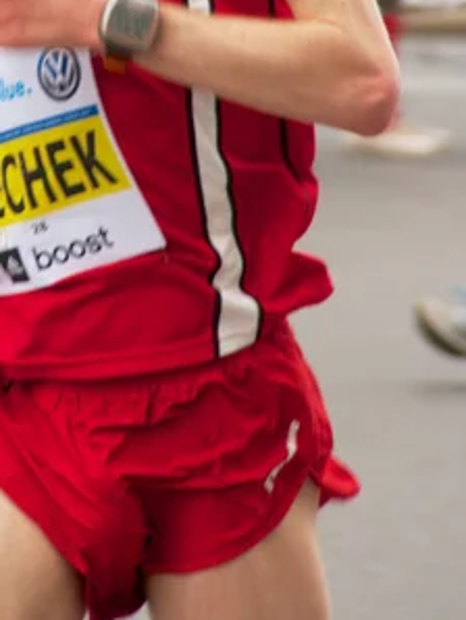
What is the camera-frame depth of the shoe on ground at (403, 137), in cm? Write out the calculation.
Edge pixels: (345, 135), (448, 144)
Physical span across the view ≈ 32.8 cm
Apparent span = sqrt((448 - 345)^2 + (144 - 135)^2) = 103 px
Focal length ≈ 5540 px
Depth = focal length * physical span / apparent span = 5540 * 32.8 / 103 = 1764.2 cm
